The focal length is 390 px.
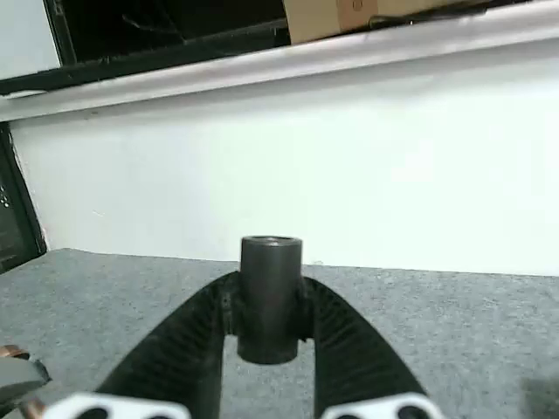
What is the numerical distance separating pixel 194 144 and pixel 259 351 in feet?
1.485

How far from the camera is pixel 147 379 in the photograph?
8.0cm

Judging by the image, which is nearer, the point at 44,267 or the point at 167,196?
the point at 167,196

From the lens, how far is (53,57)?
64.7 cm

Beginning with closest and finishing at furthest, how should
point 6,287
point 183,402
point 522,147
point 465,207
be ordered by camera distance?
point 183,402
point 522,147
point 465,207
point 6,287

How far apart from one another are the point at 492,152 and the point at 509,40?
104mm

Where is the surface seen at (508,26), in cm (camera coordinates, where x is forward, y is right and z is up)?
(33.8, 18.8, 15.7)

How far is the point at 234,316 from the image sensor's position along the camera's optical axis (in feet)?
0.379

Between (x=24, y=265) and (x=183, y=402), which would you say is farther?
(x=24, y=265)

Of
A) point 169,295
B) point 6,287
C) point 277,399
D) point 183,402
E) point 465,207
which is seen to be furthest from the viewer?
point 6,287

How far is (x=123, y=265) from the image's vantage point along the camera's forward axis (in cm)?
59.7

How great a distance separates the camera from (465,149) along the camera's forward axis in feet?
1.324

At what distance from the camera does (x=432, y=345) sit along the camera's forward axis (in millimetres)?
333

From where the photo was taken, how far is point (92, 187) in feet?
2.096

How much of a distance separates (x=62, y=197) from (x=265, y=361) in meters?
0.682

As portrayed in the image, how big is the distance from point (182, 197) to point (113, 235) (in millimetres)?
175

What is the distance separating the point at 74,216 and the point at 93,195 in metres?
0.071

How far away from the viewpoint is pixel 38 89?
577 mm

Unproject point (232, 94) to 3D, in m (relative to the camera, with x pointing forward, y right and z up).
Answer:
(0.484, -0.070, 0.142)

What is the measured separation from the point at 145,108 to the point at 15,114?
0.248 meters

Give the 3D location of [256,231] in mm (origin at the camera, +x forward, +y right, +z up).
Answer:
(538, -46, -30)

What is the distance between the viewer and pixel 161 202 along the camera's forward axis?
59.2 cm

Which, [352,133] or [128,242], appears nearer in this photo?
[352,133]
